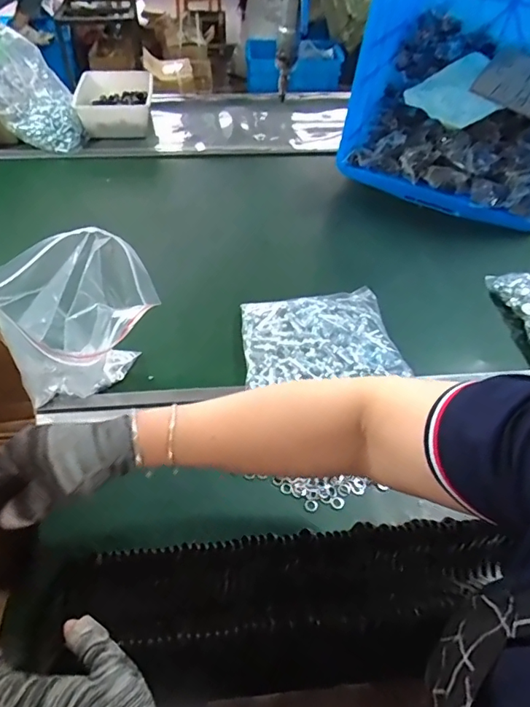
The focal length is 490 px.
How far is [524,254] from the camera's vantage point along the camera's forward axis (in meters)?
0.924

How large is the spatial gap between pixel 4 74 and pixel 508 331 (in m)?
1.066

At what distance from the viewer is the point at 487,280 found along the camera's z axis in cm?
77.7

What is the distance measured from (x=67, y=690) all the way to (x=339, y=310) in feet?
1.683

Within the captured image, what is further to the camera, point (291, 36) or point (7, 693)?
point (291, 36)

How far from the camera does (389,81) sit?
93.5 centimetres

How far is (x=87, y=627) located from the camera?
1.213 ft

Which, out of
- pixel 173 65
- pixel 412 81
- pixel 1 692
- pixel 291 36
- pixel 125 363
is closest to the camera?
pixel 1 692

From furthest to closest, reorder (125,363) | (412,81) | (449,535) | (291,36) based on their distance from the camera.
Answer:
(412,81), (291,36), (125,363), (449,535)

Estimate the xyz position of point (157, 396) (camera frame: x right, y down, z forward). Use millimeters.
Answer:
(-125, 51, 571)

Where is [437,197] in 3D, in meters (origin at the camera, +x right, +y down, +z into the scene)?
(0.316, -0.285, 0.907)

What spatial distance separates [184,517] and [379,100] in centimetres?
83.6

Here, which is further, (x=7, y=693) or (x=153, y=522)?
(x=153, y=522)

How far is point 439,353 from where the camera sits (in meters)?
0.770

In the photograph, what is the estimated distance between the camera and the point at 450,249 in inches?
35.14

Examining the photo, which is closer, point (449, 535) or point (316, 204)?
point (449, 535)

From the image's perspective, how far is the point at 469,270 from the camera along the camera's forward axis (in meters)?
0.864

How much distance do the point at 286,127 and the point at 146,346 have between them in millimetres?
648

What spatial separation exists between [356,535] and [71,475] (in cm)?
24.9

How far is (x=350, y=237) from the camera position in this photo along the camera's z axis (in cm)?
88.8

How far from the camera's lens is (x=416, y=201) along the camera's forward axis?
92.2 centimetres

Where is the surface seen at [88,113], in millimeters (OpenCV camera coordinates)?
(-368, -501, 999)
